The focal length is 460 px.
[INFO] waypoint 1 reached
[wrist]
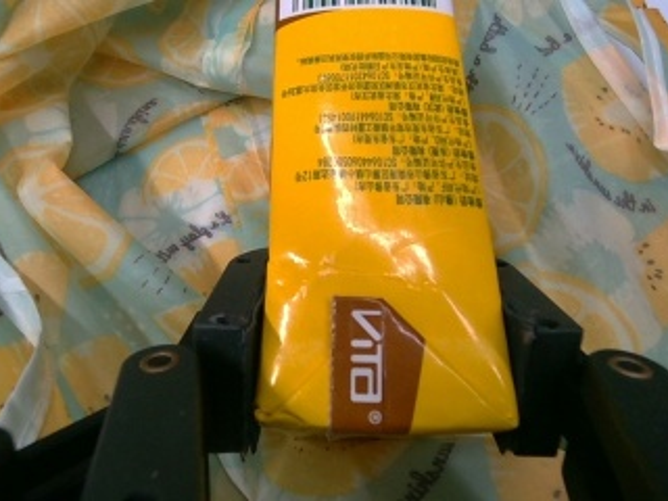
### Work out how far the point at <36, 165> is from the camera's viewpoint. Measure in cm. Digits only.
11.1

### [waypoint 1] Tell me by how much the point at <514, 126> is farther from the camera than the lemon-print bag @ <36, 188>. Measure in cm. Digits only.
2.9

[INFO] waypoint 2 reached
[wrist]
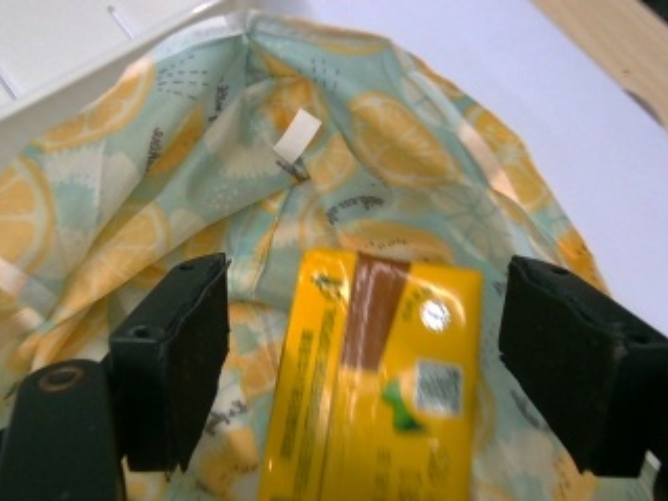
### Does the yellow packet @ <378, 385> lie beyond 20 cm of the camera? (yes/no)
No

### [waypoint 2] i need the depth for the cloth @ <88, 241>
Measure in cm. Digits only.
14.3

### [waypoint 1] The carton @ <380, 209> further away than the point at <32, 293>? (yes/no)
No

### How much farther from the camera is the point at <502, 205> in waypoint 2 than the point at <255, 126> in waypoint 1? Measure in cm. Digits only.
2.4

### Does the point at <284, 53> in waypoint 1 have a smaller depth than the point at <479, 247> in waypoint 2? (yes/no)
Yes

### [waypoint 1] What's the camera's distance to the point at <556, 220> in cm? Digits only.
12.8

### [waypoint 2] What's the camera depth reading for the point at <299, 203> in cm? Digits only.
19.0

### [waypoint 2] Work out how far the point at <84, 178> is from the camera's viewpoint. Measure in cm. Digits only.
13.9

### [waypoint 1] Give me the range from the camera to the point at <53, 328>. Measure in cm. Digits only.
9.4

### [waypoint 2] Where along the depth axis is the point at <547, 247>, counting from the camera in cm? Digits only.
18.6

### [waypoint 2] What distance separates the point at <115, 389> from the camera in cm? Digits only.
6.6

